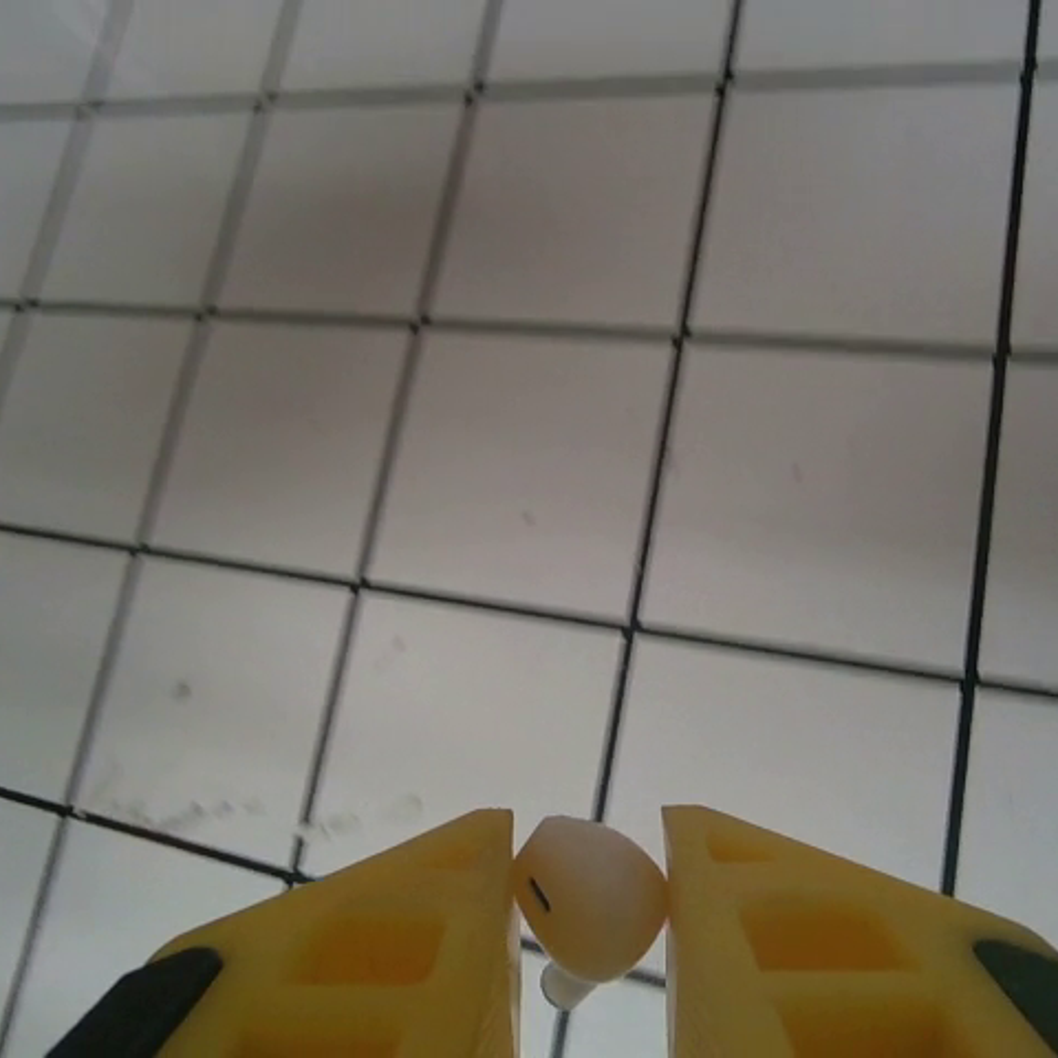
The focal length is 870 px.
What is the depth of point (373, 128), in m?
0.354
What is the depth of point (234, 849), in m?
0.298
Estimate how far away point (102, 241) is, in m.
0.383
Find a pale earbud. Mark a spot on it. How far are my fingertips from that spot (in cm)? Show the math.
Where the fingertips would meet: pixel (589, 859), depth ≈ 9.3 cm
Pale earbud: pixel (594, 893), depth ≈ 8.5 cm
Ahead = object depth - fingertip depth = 8.5 - 9.3 = -0.8 cm
Right of the fingertips ≈ 0.0 cm
Down from the fingertips ≈ 0.0 cm
Distance = √(ahead² + right² + down²) = √((-0.8)² + 0.0² + 0.0²) = 0.8 cm
